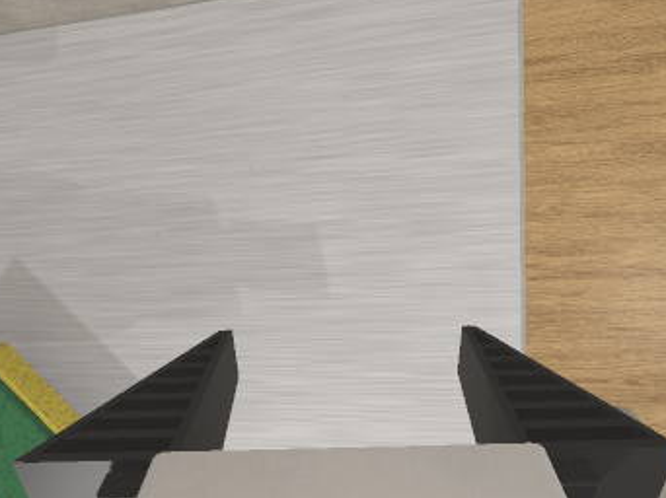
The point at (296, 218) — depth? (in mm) Around 229 millimetres
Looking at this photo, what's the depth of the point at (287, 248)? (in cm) Around 23.1 centimetres
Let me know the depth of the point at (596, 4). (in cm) Around 88.4 centimetres
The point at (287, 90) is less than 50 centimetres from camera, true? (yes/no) Yes
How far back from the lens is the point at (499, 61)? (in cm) Around 20.6 centimetres
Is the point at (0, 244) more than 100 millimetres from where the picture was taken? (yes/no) Yes
